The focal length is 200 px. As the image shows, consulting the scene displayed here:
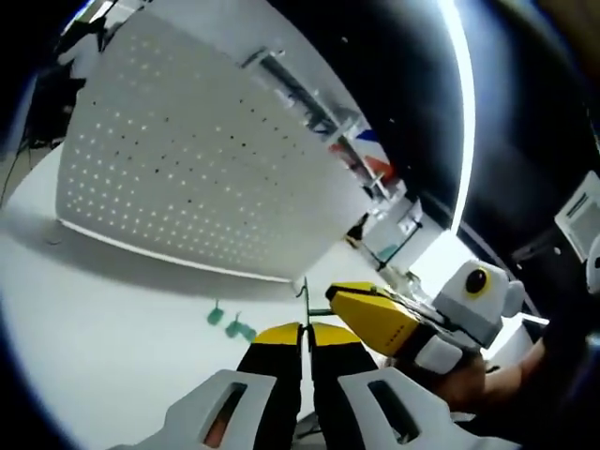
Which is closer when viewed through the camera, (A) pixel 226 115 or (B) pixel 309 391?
(A) pixel 226 115

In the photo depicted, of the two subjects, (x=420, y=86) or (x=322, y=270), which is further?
(x=420, y=86)

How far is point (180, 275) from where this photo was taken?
35.3 centimetres

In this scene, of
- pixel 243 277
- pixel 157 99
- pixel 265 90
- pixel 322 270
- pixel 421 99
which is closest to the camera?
pixel 157 99

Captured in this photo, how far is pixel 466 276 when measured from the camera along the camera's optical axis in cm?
13.0

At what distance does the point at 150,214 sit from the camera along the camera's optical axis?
27.2 cm

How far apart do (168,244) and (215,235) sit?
0.335ft

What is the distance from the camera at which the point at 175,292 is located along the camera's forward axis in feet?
1.026

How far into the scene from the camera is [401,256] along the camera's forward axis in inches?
187.57

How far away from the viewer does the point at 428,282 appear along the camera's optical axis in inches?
161.22

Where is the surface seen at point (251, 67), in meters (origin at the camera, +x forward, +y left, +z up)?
(1.508, 0.525, 1.662)

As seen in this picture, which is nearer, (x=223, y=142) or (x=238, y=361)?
(x=223, y=142)

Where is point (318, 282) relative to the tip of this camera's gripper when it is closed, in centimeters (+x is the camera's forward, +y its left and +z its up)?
(67.8, -6.7, -17.0)

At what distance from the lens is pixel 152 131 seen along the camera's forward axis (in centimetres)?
19.6

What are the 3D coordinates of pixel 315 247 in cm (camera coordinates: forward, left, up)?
(58.4, -3.7, -5.2)

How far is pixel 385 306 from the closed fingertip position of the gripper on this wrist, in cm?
5.8

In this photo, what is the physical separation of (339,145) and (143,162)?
3540 millimetres

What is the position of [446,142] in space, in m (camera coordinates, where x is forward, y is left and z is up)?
(2.270, -2.227, 1.349)

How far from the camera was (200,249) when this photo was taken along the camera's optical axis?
0.381m

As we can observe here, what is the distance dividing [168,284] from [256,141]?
0.310 meters

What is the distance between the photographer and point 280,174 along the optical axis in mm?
362

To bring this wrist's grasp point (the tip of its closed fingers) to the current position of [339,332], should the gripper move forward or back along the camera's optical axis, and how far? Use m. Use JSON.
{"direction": "back", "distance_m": 0.035}

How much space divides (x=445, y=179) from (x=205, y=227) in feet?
13.759

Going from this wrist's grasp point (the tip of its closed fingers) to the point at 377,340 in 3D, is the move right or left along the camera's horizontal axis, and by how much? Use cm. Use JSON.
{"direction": "right", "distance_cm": 4.1}

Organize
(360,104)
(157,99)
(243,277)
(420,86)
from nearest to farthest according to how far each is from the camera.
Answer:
(157,99) → (243,277) → (420,86) → (360,104)

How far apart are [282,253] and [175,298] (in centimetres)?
29.8

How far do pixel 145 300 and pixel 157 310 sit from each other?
0.028 metres
